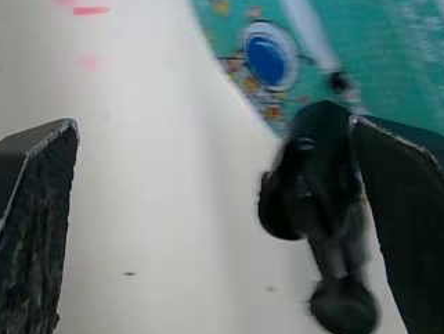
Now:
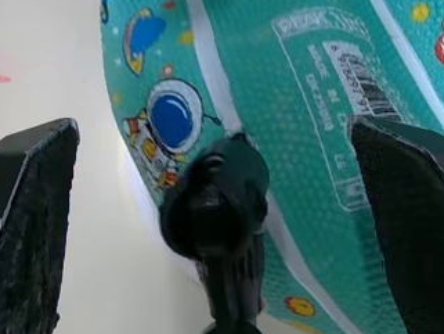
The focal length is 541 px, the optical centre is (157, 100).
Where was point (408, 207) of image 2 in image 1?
on the gripper
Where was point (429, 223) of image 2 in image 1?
on the gripper
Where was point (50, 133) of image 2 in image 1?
on the gripper
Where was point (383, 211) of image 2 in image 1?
on the gripper
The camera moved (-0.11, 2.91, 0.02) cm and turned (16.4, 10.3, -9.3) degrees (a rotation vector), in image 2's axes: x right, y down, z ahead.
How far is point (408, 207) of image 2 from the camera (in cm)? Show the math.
Match in image 1: it moves with the camera, so can't triangulate
Depth ~ 8.0 cm
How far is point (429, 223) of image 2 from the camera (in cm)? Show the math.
Match in image 1: it moves with the camera, so can't triangulate
Depth ~ 7.3 cm
